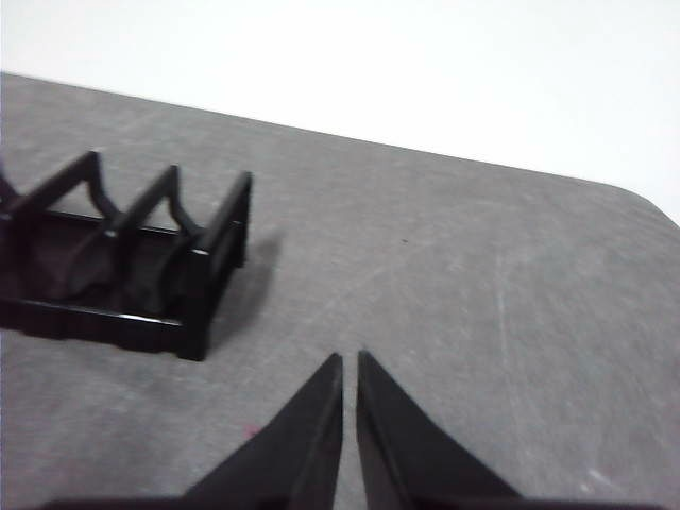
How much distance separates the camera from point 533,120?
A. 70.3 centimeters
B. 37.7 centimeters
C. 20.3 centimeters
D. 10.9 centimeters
A. 70.3 centimeters
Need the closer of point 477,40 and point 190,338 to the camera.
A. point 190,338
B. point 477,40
A. point 190,338
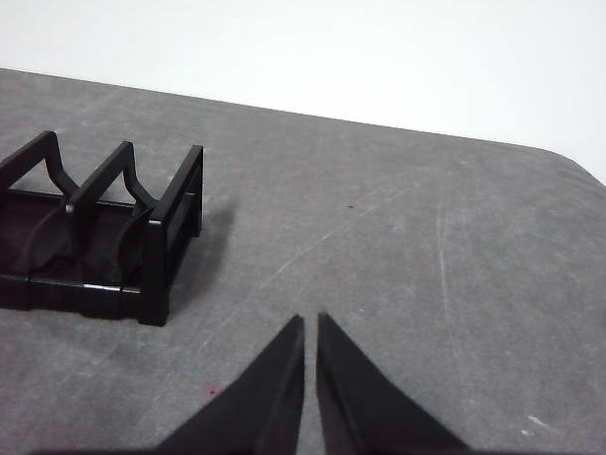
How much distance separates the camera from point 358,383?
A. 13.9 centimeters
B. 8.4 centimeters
B. 8.4 centimeters
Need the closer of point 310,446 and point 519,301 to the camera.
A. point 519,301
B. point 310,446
B. point 310,446
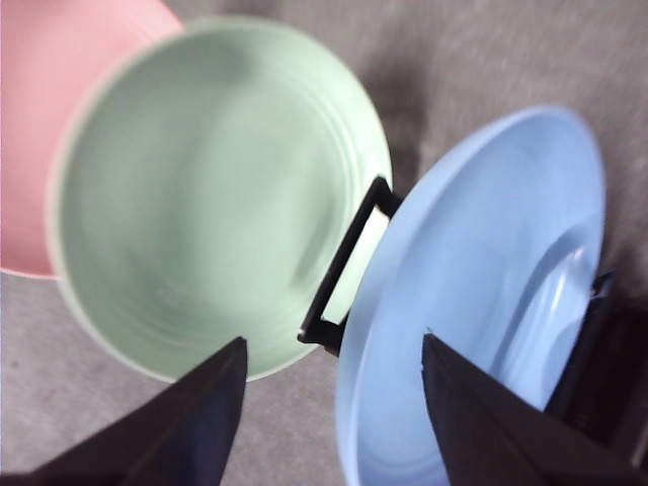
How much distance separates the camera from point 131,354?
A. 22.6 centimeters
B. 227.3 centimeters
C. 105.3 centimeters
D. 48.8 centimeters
A. 22.6 centimeters
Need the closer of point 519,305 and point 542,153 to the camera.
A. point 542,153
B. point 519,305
A. point 542,153
